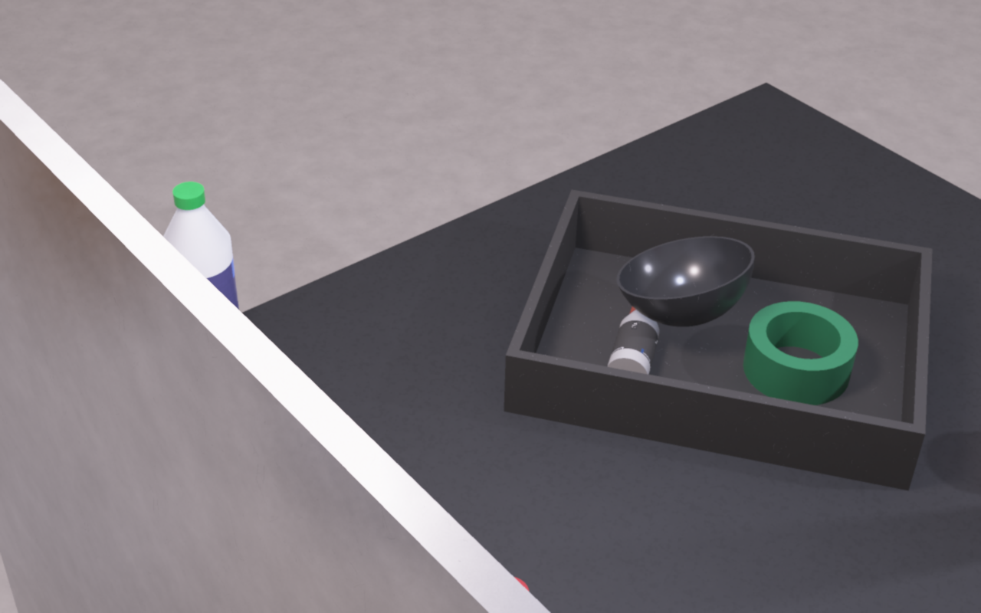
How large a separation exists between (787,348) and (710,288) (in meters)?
0.10

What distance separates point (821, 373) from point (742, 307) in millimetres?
171

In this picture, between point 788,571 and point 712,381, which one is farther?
point 712,381

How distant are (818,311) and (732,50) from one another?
248.0cm

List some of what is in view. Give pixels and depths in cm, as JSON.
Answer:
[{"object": "bottle", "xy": [634, 343], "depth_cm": 144.6}]

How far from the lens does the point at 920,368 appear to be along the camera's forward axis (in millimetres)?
1380

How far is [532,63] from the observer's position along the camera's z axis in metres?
3.76

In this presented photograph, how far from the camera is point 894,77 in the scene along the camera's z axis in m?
3.74

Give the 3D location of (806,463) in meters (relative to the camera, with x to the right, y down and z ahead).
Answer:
(0.305, 0.152, 1.367)

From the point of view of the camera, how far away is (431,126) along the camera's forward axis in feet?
11.51

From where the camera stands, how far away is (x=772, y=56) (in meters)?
3.82

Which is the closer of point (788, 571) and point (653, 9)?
point (788, 571)

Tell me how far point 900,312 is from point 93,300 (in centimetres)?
98.4

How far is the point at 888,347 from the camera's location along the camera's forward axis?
1.51m

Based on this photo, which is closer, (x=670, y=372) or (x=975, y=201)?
(x=670, y=372)

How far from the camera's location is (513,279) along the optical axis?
1601mm

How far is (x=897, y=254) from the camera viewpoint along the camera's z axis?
1.54 m

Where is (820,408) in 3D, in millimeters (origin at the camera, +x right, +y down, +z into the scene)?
(310, 96, 1333)
